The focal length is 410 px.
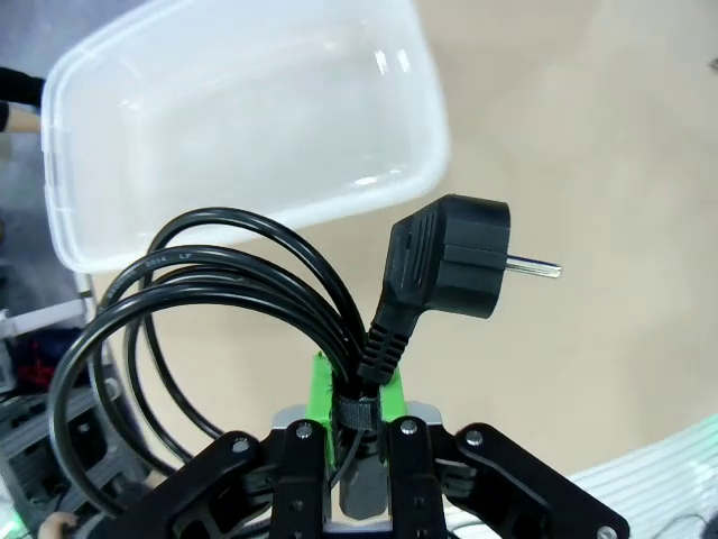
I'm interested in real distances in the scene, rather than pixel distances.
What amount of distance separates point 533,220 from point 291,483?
344 mm

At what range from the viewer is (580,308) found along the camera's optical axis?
0.364 metres

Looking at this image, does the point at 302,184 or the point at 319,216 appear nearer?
the point at 319,216

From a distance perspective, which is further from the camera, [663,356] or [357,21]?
[663,356]

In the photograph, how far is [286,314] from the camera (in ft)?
0.413

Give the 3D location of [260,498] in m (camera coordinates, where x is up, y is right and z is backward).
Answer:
(-0.060, -0.026, -0.098)

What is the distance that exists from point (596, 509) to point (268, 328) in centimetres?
35.7

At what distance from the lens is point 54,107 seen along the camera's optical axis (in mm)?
279

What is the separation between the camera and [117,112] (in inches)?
14.01

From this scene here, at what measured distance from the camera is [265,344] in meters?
0.400

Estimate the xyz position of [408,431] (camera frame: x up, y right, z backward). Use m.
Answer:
(-0.041, 0.014, -0.103)

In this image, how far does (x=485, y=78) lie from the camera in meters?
0.346

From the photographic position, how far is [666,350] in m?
0.358

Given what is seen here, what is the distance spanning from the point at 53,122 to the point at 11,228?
176.5 cm

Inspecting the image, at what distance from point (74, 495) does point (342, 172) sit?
4.583 feet

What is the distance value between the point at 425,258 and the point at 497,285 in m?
0.021

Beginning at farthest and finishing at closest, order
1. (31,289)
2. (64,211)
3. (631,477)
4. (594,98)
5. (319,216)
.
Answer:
(31,289) → (631,477) → (594,98) → (64,211) → (319,216)

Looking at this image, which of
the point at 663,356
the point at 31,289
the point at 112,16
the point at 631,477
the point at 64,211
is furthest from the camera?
the point at 31,289

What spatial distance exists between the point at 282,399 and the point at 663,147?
0.492 m

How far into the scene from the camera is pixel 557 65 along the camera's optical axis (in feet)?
1.102

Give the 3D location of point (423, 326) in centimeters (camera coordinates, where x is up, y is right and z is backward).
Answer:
(-4.6, 6.2, -38.2)

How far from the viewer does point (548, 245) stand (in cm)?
36.0

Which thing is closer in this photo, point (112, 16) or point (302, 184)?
point (302, 184)
